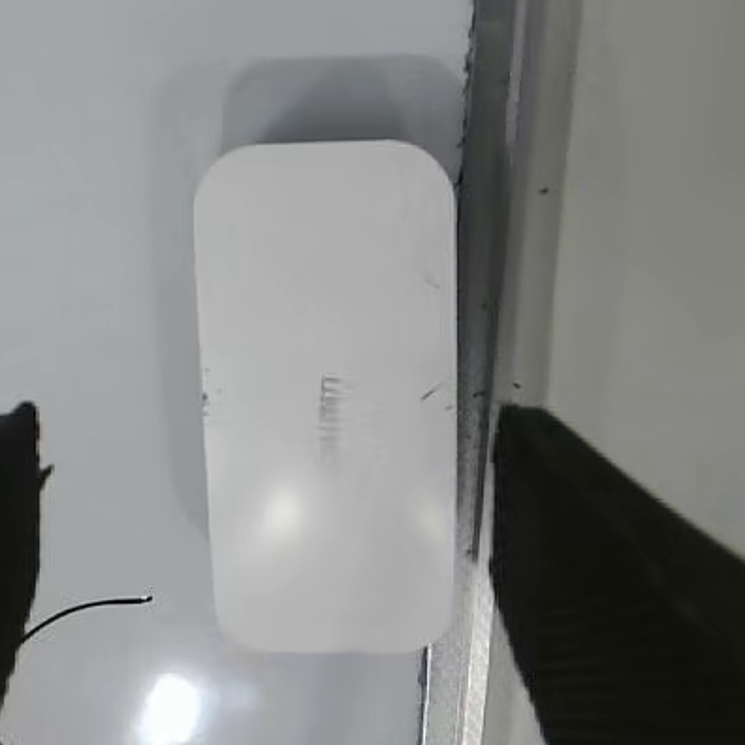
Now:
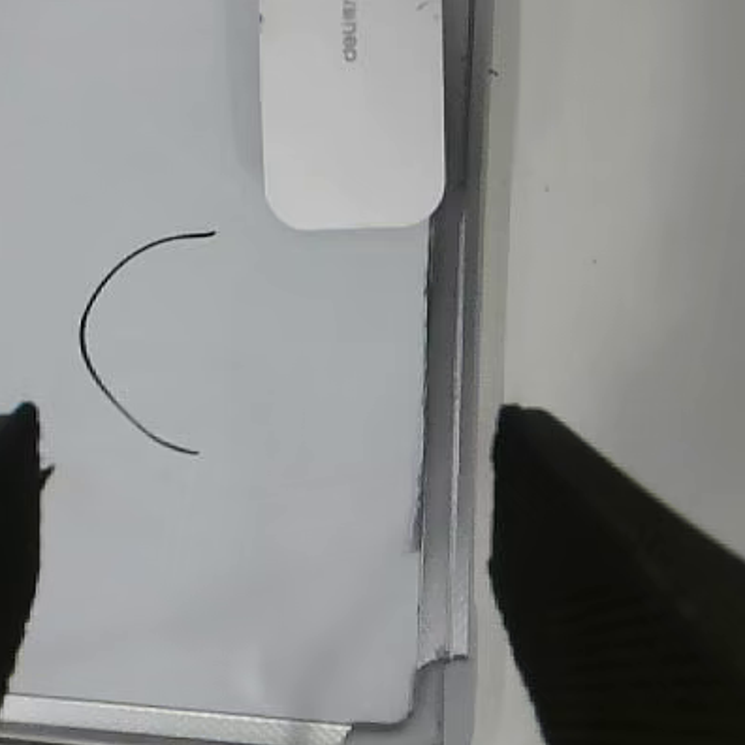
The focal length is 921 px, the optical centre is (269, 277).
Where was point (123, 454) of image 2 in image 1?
out of view
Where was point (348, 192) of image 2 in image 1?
[331, 624]
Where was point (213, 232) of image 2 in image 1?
[150, 598]
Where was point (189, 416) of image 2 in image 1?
out of view
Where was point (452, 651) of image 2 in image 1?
out of view
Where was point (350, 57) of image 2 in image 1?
[331, 462]
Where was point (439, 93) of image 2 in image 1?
[454, 507]
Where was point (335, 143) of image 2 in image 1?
[312, 567]
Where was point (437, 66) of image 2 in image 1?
[452, 475]
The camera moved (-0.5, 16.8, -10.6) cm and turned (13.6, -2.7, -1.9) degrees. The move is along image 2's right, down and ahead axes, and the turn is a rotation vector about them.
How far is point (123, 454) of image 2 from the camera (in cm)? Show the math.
In image 1: out of view, so can't triangulate
Depth ≈ 34.8 cm
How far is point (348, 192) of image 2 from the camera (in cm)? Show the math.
In image 1: (331, 624)
Lens distortion: small
With the camera's turn undone = (331, 624) rotated by (-13.6, 2.7, 1.9) degrees = (369, 909)
Parallax in y = 909 − 192 = 717 px
Pixels from centre = 909 − 277 = 632 px
Depth = (focal length × move down − pixels from centre × move ahead) ÷ parallax = (921 × 16.8 − 632 × (-10.6)) ÷ 717 = (15472.8 − (-6699.2)) ÷ 717 = 22172 ÷ 717 = 30.9 cm
